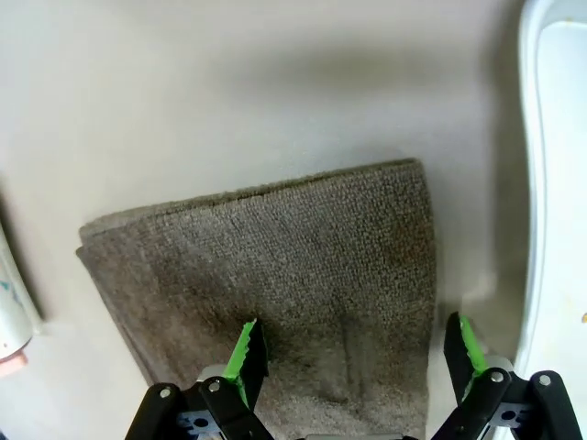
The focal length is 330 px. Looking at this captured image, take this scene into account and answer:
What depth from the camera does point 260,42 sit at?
0.114m

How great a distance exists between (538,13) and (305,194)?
0.111 metres

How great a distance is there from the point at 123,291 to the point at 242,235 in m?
0.078

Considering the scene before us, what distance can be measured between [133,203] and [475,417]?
0.512 ft

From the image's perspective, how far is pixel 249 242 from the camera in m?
0.136

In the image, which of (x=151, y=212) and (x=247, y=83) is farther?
(x=151, y=212)

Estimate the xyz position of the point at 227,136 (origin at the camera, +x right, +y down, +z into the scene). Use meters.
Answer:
(-0.024, -0.038, 0.129)

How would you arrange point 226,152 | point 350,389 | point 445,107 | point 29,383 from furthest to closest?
point 29,383 > point 350,389 > point 226,152 > point 445,107

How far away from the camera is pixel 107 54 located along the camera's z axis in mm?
124

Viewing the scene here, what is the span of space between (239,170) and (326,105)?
0.140ft

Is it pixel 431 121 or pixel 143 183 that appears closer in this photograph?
pixel 431 121

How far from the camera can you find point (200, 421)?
86 millimetres

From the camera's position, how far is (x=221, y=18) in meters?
0.113

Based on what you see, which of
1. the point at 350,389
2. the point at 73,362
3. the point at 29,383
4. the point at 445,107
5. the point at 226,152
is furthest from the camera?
the point at 29,383

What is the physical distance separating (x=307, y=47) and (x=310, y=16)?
13mm

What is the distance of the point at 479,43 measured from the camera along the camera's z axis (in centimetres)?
9.9

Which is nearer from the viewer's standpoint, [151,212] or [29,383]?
[151,212]

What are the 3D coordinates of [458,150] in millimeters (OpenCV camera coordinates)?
(65, -30, 115)

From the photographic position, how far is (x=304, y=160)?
0.416 ft

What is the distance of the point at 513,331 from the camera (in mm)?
133

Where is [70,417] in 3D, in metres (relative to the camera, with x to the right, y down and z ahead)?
(-0.215, 0.184, 0.241)

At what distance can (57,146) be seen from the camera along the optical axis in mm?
144

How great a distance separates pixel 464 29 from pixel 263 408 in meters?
0.201
